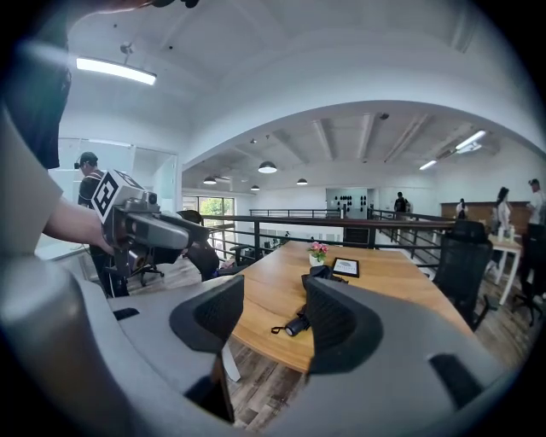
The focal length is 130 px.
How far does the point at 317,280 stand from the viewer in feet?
0.290

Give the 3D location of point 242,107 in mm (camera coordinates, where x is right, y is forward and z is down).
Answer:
(-488, 1584, -1649)

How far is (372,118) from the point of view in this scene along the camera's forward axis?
2.340 metres

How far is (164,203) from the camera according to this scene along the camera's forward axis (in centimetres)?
243.2

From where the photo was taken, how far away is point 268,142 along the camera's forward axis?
13.622 feet

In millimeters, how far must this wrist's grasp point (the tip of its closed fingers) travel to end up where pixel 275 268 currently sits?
643

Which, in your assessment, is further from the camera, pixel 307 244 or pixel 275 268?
pixel 307 244

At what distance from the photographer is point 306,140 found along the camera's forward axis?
4241 mm

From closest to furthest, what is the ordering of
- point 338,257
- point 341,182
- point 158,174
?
point 338,257
point 158,174
point 341,182

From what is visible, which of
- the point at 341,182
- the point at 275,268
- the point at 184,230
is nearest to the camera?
the point at 184,230

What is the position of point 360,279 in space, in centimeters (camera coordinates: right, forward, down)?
(41.9, 52.4, 31.4)

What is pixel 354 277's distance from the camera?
545 mm

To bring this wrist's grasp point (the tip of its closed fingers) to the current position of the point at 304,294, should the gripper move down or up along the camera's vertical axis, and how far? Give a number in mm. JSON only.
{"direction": "down", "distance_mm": 265}

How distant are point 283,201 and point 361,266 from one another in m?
6.154

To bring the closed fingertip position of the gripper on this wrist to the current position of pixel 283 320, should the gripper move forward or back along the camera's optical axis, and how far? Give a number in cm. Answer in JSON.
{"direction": "forward", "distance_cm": 23.1}

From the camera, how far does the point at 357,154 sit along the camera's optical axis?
15.930ft

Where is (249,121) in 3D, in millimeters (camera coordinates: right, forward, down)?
(-346, 1514, -1285)

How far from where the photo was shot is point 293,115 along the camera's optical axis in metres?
1.224

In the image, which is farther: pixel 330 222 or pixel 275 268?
pixel 330 222

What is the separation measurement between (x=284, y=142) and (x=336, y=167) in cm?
298.8

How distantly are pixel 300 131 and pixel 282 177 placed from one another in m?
3.028

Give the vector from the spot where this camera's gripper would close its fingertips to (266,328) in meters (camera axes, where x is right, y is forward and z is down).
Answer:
(-0.017, 0.201, 0.279)

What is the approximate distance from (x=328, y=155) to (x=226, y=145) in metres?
4.864

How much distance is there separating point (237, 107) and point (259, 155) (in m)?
3.525

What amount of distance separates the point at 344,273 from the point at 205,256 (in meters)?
1.184

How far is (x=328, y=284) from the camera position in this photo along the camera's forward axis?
0.079 m

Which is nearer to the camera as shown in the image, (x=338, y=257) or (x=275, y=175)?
(x=338, y=257)
